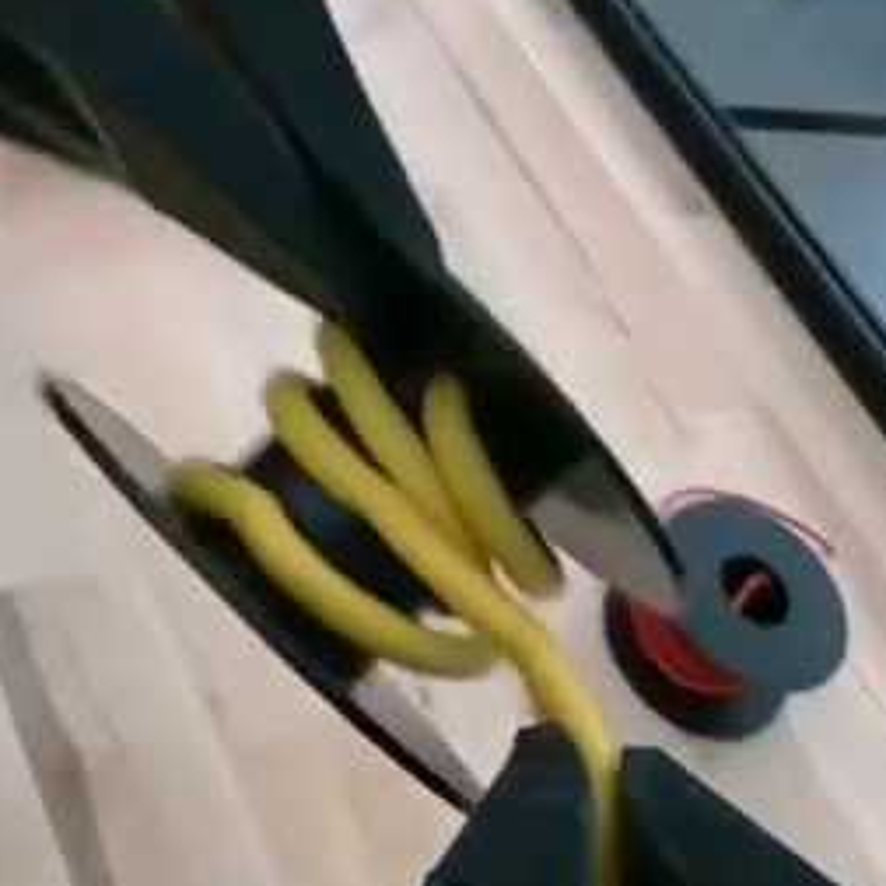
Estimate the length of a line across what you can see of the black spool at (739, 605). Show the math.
True span ≈ 7.2 cm
Edge pixels: (638, 695), (808, 544)
Apparent span = √((808 - 638)² + (695 - 544)²) = 227 px
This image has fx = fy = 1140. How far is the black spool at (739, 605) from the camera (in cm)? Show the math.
Depth = focal length · true span / apparent span = 1140 · 7.2 / 227 = 36.2 cm
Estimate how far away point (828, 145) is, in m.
2.32
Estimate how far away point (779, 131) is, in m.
2.26
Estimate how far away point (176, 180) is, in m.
0.11
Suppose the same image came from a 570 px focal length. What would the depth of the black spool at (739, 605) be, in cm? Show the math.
Depth = focal length · true span / apparent span = 570 · 7.2 / 227 = 18.1 cm
